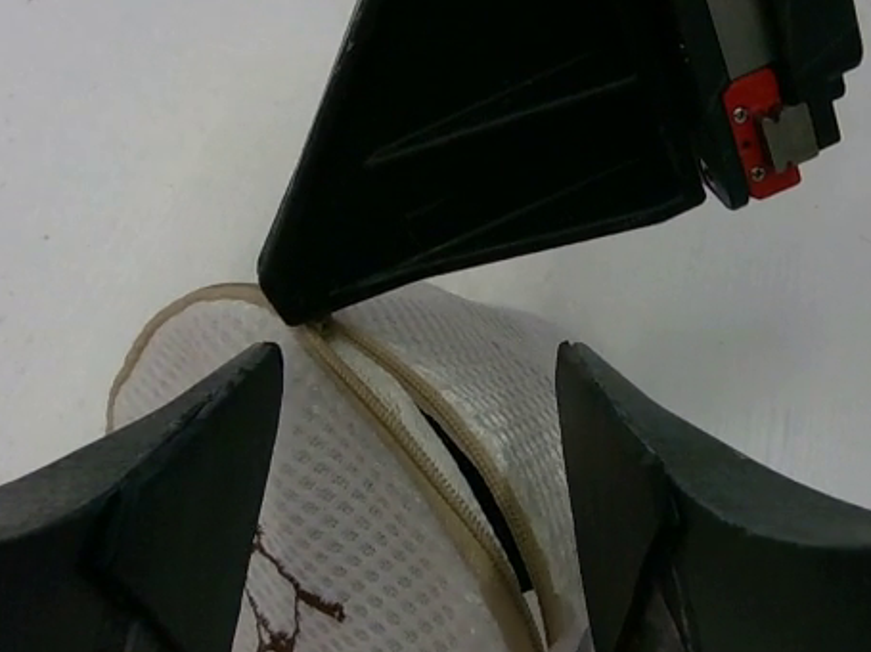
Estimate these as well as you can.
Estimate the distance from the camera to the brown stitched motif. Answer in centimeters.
16.1 cm
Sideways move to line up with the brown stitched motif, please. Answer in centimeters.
left: 3.4 cm
